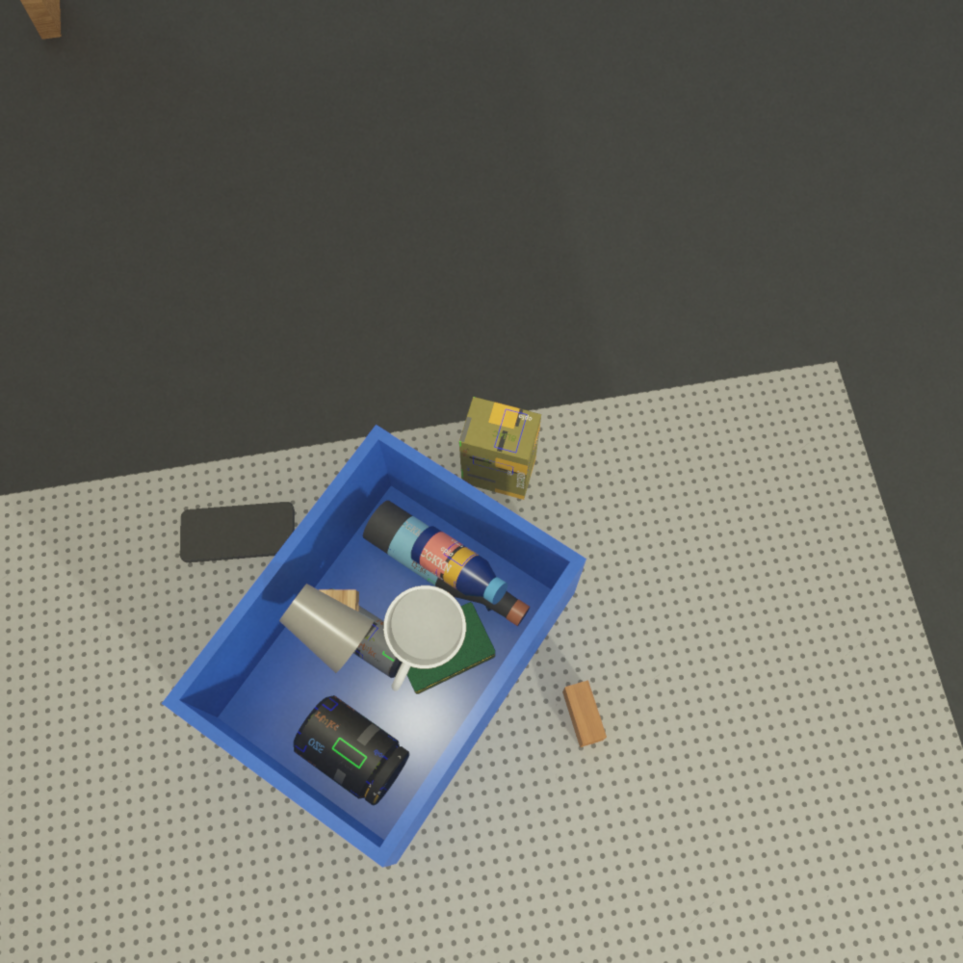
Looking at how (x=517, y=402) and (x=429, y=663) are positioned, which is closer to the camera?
(x=429, y=663)

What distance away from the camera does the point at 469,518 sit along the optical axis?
1.255 meters

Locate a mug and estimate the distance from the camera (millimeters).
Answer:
(423, 629), 1198 millimeters

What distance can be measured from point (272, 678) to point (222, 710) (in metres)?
0.071

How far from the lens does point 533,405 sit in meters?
2.105

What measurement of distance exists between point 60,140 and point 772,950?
2.228 m

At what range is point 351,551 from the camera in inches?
52.24

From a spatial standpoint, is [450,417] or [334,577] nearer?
[334,577]

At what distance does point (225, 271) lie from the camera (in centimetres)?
221.9

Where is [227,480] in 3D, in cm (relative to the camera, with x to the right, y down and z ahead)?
(-34.7, -0.2, 136.5)

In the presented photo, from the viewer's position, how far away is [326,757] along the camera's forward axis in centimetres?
116.6

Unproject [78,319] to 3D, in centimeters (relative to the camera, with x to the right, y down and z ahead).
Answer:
(-88.0, -35.4, 218.0)

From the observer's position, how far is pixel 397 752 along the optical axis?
3.856ft

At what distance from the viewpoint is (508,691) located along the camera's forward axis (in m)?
1.255

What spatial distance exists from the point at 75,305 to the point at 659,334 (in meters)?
1.277

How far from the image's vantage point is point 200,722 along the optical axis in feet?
3.572

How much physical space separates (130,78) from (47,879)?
1911mm

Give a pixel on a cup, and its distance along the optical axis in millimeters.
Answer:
(325,626), 1106 millimeters

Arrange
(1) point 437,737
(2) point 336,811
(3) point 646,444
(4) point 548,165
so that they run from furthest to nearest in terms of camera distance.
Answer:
(4) point 548,165
(3) point 646,444
(1) point 437,737
(2) point 336,811
